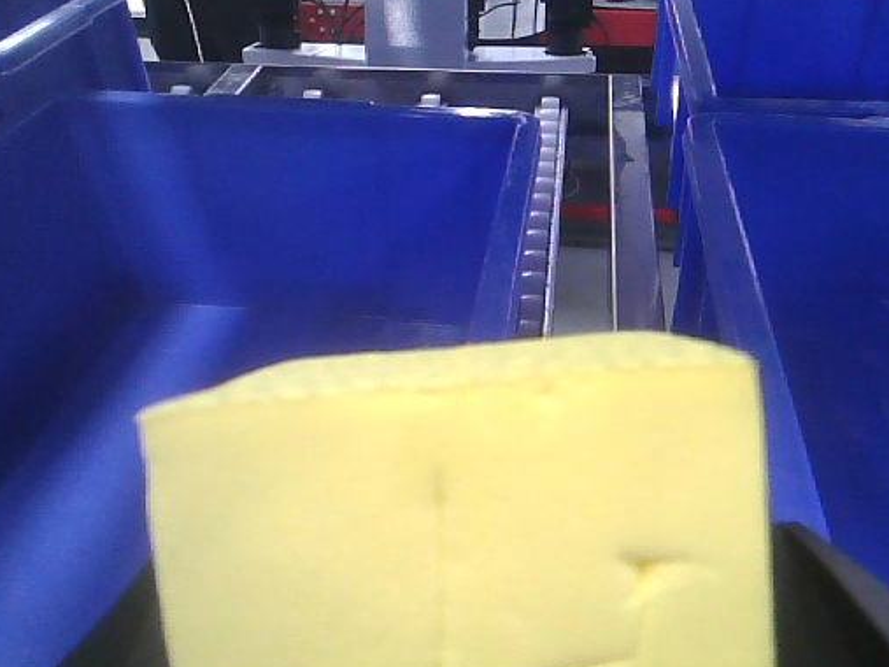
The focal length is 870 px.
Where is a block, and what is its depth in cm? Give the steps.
Pixel: (451, 466)
Edge pixels: (159, 585), (770, 562)
Size in pixels = √((770 − 159)² + (585 − 562)²) = 611 px
True size ≈ 5.9 cm
Depth = focal length × true size ÷ size in pixels = 870 × 5.9 ÷ 611 = 8.4 cm
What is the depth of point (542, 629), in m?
0.08
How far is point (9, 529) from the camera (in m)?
0.51
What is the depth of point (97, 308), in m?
0.66
